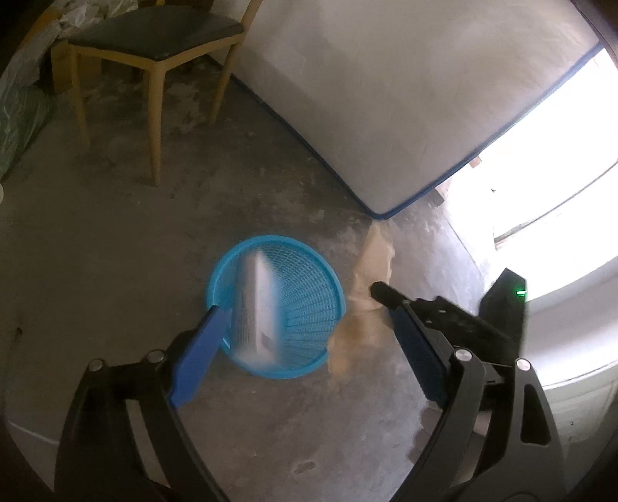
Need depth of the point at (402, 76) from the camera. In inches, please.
I'd estimate 22.0 in.

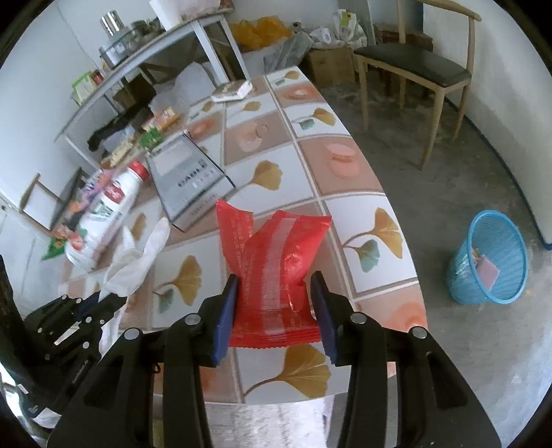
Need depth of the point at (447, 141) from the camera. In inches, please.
I'd estimate 28.0 in.

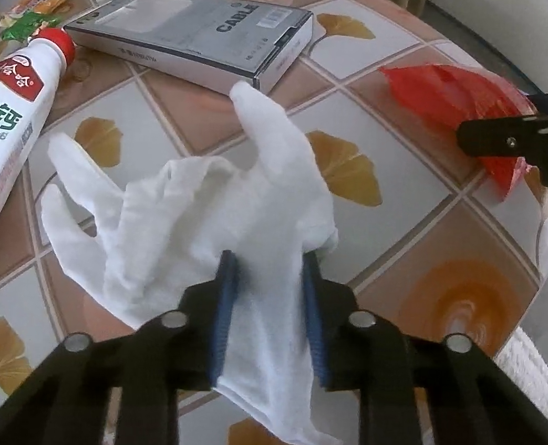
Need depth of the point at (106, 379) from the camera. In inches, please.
I'd estimate 2.6 in.

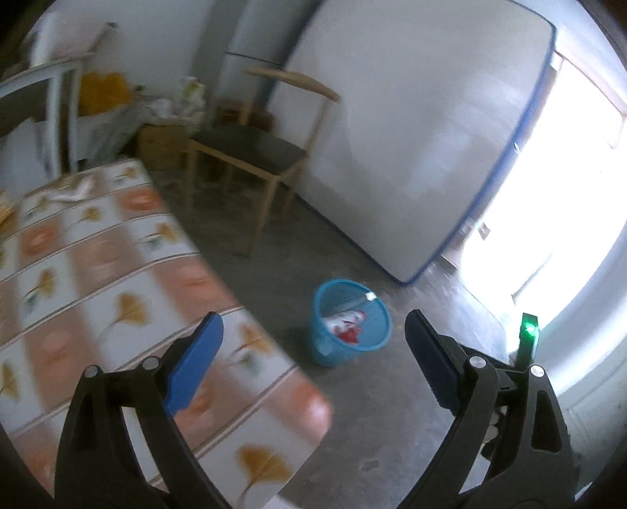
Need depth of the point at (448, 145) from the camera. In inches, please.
I'd estimate 35.6 in.

